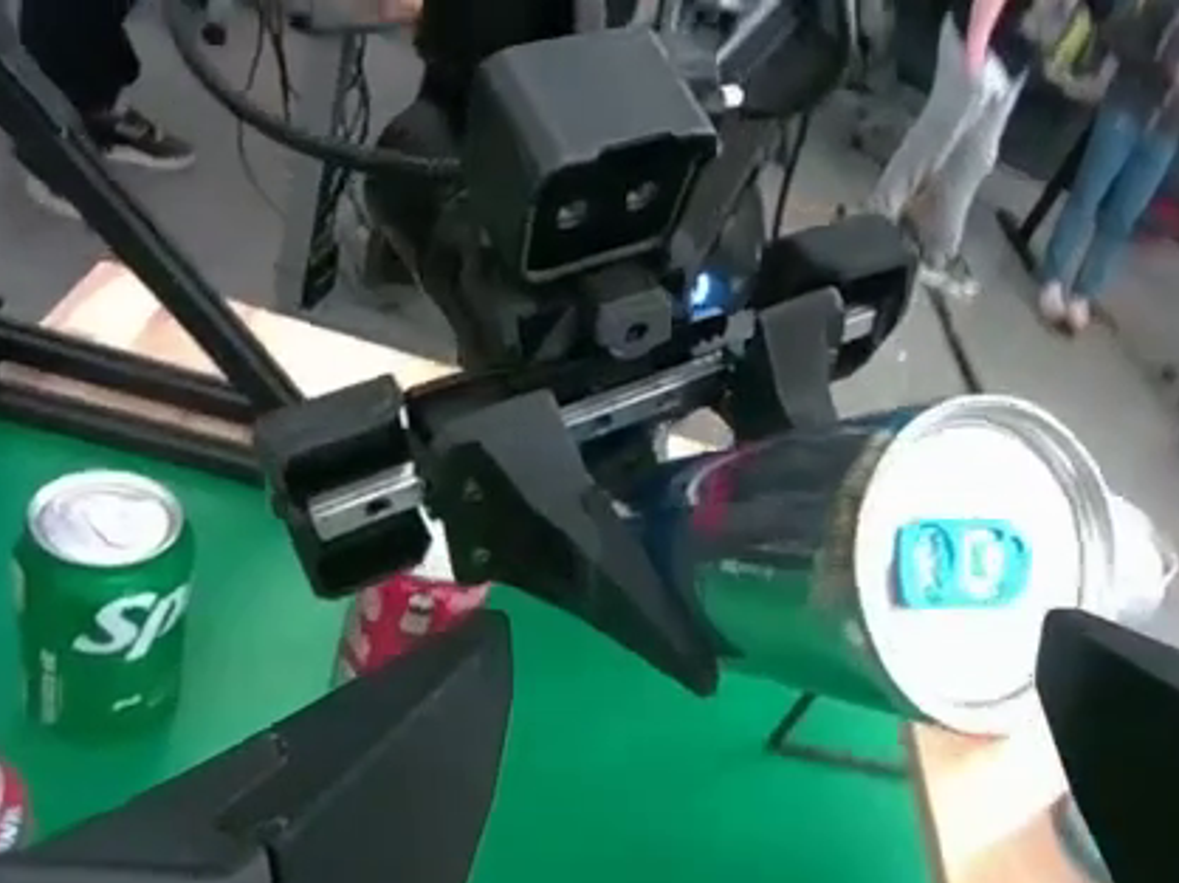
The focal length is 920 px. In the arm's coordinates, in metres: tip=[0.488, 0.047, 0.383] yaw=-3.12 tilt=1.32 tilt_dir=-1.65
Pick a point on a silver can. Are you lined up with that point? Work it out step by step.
Silver can: at (808, 523)
Spot straight below the gripper: below the picture
Error right in the picture ≈ 0.008 m
Error up in the picture ≈ 0.038 m
Picture right, in the arm's axes = (cos(yaw), sin(yaw)) = (cos(-3.12), sin(-3.12)) = (-1.000, -0.022)
Picture up, in the arm's axes = (-sin(yaw), cos(yaw)) = (0.022, -1.000)
Move = error right · picture right + error up · picture up = 0.008 · (-1.000, -0.022) + 0.038 · (0.022, -1.000) = (-0.007, -0.038) m
Goal = tip + move = (0.488, 0.047) + (-0.007, -0.038) = (0.481, 0.009) m
Length of the move = √((-0.007)² + (-0.038)²) = 0.039 m
Lined up (within 0.02 m)? 0.039 ≥ 0.02, so no
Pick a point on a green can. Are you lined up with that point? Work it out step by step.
Green can: at (105, 551)
Spot straight below the gripper: below the picture
Error right in the picture ≈ -0.183 m
Error up in the picture ≈ 0.205 m
Picture right, in the arm's axes = (cos(yaw), sin(yaw)) = (cos(-3.12), sin(-3.12)) = (-1.000, -0.022)
Picture up, in the arm's axes = (-sin(yaw), cos(yaw)) = (0.022, -1.000)
Move = error right · picture right + error up · picture up = -0.183 · (-1.000, -0.022) + 0.205 · (0.022, -1.000) = (0.188, -0.201) m
Goal = tip + move = (0.488, 0.047) + (0.188, -0.201) = (0.676, -0.154) m
Length of the move = √(0.188² + (-0.201)²) = 0.275 m
Lined up (within 0.02 m)? 0.275 ≥ 0.02, so no
